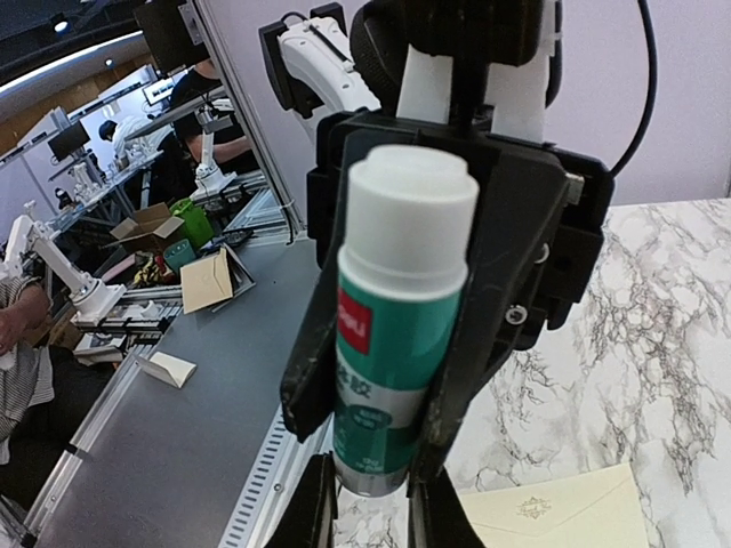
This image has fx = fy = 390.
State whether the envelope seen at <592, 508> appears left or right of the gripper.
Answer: right
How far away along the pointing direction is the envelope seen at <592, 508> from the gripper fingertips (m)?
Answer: 0.097 meters
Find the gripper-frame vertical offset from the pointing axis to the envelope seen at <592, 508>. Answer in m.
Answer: down by 0.249 meters
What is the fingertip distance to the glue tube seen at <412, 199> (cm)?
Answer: 7.7 centimeters
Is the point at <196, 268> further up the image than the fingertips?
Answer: yes
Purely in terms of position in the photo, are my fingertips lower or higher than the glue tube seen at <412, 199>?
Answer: lower
